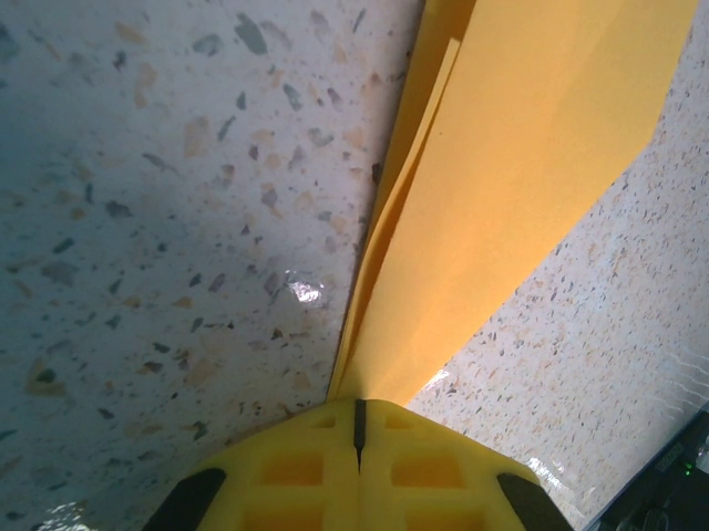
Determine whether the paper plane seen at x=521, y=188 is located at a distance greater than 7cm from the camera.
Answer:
yes
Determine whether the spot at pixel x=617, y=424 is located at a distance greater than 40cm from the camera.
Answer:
no
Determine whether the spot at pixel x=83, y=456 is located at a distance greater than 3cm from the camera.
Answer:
yes
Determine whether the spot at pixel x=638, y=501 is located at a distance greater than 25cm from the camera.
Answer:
yes
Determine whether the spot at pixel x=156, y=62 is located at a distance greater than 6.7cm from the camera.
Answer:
no
